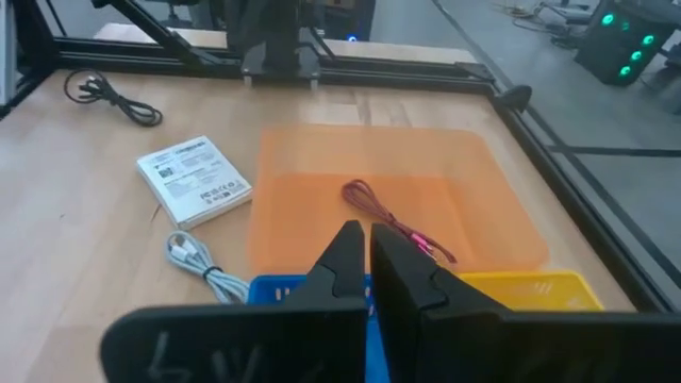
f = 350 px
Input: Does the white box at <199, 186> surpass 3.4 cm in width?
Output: yes
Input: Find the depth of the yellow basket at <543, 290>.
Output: 29.4 cm
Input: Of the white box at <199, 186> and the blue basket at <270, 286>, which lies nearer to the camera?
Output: the blue basket
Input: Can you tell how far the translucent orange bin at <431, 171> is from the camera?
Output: 44.4 cm
